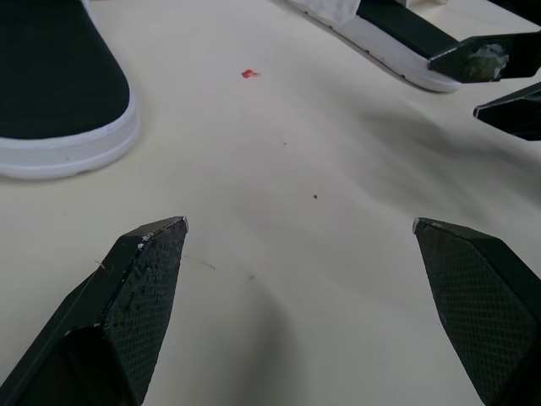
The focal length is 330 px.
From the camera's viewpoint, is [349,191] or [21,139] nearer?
[21,139]

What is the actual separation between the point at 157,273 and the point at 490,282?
72 millimetres

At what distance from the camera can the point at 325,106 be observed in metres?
0.24

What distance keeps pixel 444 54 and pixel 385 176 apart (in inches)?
3.33

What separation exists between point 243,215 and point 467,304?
0.343 ft

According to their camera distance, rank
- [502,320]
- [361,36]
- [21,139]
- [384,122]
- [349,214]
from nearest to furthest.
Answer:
[502,320] → [21,139] → [349,214] → [384,122] → [361,36]

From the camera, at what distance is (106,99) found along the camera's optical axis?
16.1cm

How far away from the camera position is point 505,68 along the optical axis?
0.687ft

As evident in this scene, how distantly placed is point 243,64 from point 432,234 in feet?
0.68

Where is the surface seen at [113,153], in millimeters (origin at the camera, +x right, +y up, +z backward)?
(-77, 24, -162)

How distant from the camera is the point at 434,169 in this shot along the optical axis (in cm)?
22.2

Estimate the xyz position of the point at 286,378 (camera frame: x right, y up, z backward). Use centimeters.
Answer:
(0.5, -6.4, -12.0)

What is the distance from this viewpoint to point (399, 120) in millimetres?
254

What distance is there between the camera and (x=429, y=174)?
218 mm

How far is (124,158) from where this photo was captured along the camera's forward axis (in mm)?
165

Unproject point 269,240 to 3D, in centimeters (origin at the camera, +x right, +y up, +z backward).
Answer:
(-0.1, -1.8, -15.4)

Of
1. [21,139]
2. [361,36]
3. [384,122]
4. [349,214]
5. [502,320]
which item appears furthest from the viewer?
[361,36]

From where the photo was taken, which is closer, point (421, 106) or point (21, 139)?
point (21, 139)

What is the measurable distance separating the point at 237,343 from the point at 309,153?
120 mm

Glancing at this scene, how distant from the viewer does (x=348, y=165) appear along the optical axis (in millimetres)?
203

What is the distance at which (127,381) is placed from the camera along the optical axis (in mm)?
62

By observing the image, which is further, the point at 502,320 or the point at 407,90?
the point at 407,90

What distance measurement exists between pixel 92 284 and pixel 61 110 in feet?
0.39
